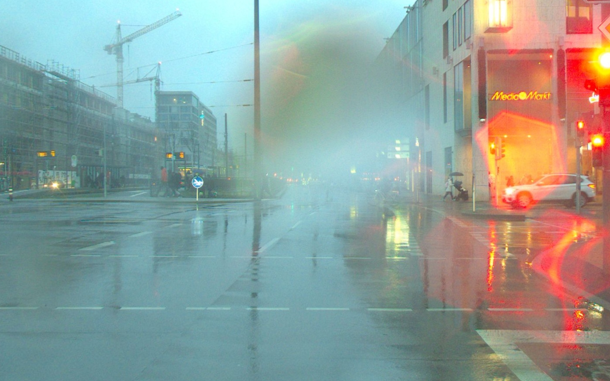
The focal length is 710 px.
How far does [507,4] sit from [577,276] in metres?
4.16

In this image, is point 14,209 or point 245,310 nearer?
point 245,310

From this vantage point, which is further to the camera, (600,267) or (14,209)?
(14,209)

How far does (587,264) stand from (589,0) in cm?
404

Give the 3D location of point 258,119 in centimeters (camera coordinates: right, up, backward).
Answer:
(-303, 435, -4583)

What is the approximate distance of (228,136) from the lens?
39.8 metres

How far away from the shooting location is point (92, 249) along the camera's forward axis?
554 inches

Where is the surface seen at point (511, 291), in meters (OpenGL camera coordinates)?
(2.75, -1.28, -9.27)

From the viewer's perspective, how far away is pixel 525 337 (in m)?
6.77

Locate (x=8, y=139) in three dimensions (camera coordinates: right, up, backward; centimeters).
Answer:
(-2420, 397, -5902)

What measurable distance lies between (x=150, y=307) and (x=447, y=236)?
4968cm

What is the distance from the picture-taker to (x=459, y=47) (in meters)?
48.9

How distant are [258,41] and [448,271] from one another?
23353mm

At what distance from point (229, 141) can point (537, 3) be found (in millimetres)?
30035

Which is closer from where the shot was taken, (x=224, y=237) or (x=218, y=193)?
(x=224, y=237)

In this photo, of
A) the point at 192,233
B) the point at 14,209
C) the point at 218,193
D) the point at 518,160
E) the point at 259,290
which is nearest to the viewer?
the point at 259,290

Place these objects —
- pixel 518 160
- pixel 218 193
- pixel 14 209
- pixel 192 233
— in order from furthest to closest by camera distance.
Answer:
pixel 518 160
pixel 218 193
pixel 14 209
pixel 192 233

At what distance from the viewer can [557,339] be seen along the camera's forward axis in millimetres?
6527

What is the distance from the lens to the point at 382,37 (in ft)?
182

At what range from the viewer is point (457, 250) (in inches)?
1995

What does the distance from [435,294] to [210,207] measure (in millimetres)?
23492

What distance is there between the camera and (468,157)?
5050 centimetres

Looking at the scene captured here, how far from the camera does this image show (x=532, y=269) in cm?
1145
